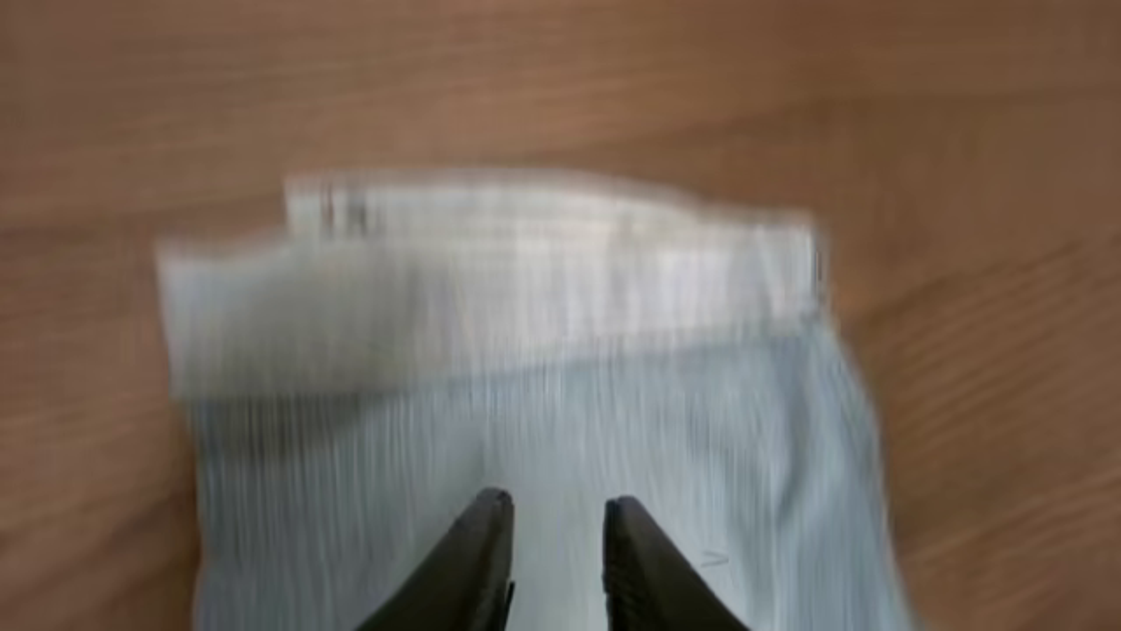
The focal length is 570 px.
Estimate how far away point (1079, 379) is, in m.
0.301
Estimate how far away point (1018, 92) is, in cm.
30.8
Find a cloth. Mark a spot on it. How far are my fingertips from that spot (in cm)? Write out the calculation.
Where the fingertips would meet: pixel (557, 518), depth ≈ 9.5 cm
Cloth: pixel (543, 335), depth ≈ 21.6 cm
Ahead = object depth - fingertip depth = 21.6 - 9.5 = 12.1 cm
Right of the fingertips ≈ -0.6 cm
Down from the fingertips ≈ -2.7 cm
Straight-line distance = sqrt(ahead^2 + right^2 + down^2) = sqrt(12.1^2 + (-0.6)^2 + (-2.7)^2) = 12.4 cm
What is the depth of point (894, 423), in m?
0.262
